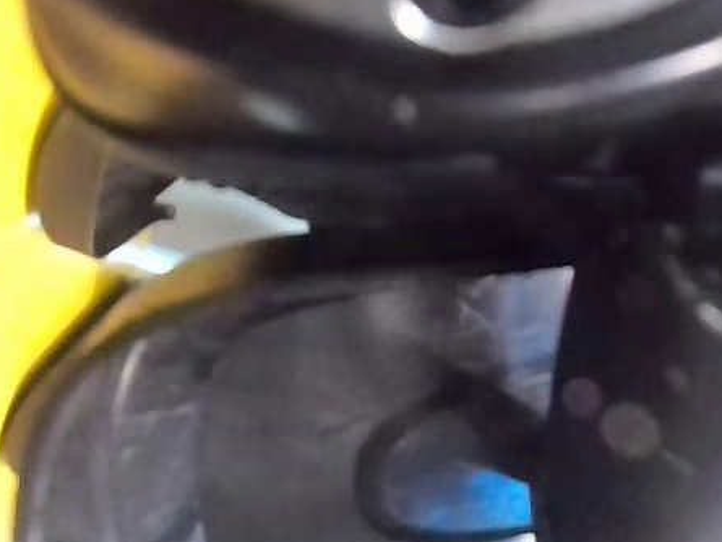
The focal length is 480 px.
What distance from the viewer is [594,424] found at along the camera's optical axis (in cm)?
4.9

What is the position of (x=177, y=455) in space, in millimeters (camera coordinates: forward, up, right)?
(82, -30, -30)

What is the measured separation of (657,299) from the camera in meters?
0.042

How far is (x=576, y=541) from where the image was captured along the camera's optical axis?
5.3cm

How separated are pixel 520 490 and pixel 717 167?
67mm

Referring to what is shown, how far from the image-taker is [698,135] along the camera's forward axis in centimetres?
4.0

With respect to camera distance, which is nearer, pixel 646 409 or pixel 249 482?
pixel 646 409

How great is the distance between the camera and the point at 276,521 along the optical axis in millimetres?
88

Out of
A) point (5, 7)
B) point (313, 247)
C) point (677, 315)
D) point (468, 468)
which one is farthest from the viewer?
point (5, 7)

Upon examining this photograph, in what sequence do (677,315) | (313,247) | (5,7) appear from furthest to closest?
(5,7), (313,247), (677,315)

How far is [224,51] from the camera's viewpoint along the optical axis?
1.67 inches

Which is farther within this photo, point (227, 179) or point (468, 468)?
point (468, 468)

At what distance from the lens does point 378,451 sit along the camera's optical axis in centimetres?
8.3

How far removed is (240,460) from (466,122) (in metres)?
0.069

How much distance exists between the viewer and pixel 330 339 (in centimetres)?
7.7

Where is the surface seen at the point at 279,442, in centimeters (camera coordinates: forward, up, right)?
(8.4, -3.0, -1.4)

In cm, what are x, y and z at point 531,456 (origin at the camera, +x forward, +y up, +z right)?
(8.0, -3.3, 3.0)

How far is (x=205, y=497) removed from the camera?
8.6 centimetres

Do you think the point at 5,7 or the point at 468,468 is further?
the point at 5,7

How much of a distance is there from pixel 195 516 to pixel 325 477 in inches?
0.91

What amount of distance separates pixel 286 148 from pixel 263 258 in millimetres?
18

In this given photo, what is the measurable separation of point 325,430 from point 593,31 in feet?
0.227
